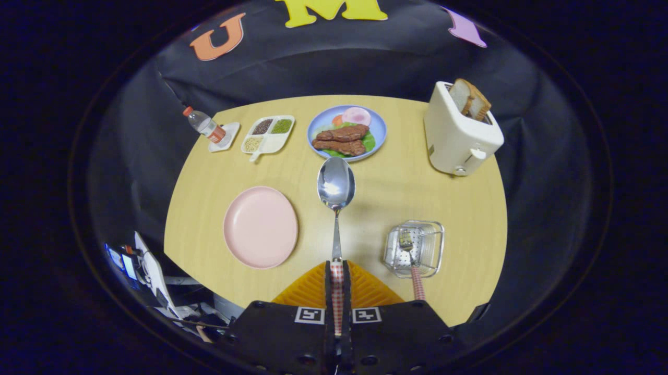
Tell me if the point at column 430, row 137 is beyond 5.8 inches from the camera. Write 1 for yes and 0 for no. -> 1
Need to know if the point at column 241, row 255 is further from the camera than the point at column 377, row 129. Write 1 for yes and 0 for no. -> 0
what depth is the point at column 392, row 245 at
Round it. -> ~11 inches.
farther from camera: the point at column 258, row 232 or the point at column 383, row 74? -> The point at column 383, row 74.
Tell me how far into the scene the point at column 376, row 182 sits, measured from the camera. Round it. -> ~14 inches.
